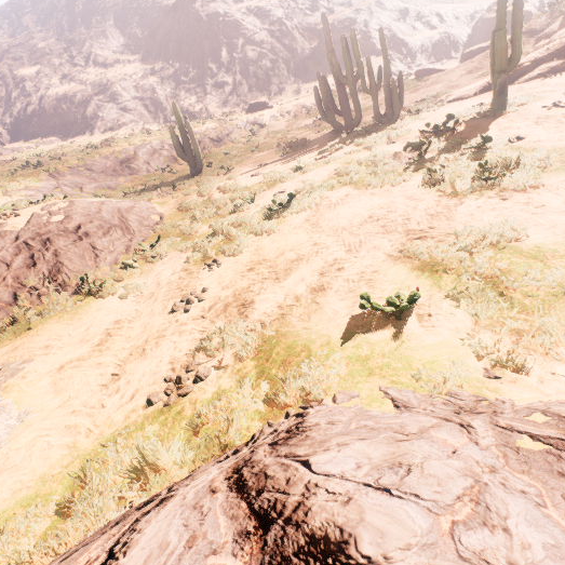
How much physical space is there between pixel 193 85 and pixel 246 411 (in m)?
53.7

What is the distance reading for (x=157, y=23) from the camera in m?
58.8

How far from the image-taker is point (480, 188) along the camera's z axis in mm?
6863

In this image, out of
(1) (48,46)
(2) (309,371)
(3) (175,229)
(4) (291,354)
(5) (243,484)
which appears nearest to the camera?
(5) (243,484)

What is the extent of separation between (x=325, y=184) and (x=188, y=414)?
839 centimetres

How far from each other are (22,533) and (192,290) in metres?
4.53

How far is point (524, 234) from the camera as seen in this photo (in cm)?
503

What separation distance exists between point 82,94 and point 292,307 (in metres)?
58.7

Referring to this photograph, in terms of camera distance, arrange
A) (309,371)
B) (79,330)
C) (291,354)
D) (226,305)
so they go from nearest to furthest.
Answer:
(309,371) < (291,354) < (226,305) < (79,330)

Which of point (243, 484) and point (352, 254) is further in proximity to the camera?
point (352, 254)

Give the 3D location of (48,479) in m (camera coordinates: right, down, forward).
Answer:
(-2.41, 2.01, 3.44)

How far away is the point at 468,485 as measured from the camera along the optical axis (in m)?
1.17

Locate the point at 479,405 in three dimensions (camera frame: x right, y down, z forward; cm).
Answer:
(138, 87, 253)

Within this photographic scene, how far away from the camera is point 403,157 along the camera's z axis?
992 centimetres

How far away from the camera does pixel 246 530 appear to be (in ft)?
3.20

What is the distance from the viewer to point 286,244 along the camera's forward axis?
7.51 m

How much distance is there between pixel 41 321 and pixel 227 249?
4417mm

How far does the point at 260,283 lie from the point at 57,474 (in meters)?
3.91

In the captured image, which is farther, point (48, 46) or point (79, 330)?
point (48, 46)

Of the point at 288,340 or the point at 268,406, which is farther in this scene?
the point at 288,340

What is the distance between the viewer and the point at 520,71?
15363 mm

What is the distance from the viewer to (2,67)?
183 feet

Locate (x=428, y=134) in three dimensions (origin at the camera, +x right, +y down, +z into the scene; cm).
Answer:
(495, -507, 1206)
